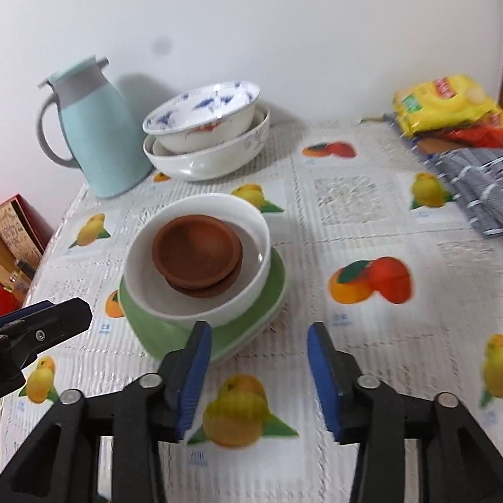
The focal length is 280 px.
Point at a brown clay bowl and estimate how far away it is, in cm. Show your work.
Position in the image: (195, 249)
Edge pixels: (151, 248), (241, 263)
Span in pixels = √((241 − 151)² + (263 − 248)²) = 91 px
Real span ≈ 7.5 cm
Depth = focal length × real span ÷ span in pixels = 280 × 7.5 ÷ 91 = 23.1 cm
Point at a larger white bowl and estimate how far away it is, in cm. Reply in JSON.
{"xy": [209, 155], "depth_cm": 32.1}
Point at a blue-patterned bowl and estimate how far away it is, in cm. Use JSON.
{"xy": [204, 111], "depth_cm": 42.6}
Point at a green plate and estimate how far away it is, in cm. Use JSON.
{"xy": [254, 312], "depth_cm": 21.0}
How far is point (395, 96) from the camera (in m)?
0.392
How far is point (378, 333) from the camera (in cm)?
21.9
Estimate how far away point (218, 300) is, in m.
0.212
